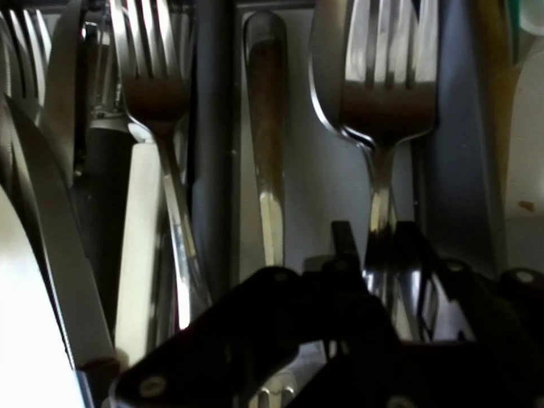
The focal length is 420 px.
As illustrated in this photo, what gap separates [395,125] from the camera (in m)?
0.18

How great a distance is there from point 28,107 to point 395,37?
6.69 inches

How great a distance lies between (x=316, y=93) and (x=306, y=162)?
33 millimetres

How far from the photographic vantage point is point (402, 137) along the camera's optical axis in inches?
7.02

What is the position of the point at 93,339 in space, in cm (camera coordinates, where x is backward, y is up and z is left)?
(-17.7, -5.6, 7.4)

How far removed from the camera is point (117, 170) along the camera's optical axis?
19.2cm

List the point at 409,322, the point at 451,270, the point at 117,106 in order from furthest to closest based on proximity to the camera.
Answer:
the point at 117,106
the point at 409,322
the point at 451,270

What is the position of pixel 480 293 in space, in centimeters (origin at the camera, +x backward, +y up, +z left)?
(-10.4, -2.3, -5.4)

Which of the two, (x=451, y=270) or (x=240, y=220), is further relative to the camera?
(x=240, y=220)

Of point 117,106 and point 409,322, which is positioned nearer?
point 409,322

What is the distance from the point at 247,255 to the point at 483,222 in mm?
102

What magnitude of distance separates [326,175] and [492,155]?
0.07 meters

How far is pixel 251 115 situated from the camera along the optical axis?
0.658ft

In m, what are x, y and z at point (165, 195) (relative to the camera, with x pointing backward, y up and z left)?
(-0.186, 0.004, 0.046)

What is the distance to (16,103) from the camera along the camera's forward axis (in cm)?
18.3

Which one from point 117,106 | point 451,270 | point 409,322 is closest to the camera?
point 451,270

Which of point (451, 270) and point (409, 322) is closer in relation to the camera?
point (451, 270)

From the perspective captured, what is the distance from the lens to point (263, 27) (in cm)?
20.5

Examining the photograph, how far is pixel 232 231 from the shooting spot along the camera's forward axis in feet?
0.64

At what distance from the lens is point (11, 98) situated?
0.615 feet

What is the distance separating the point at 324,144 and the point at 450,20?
74 millimetres

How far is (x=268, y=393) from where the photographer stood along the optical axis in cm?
17.7

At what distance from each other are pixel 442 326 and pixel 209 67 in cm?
15.0
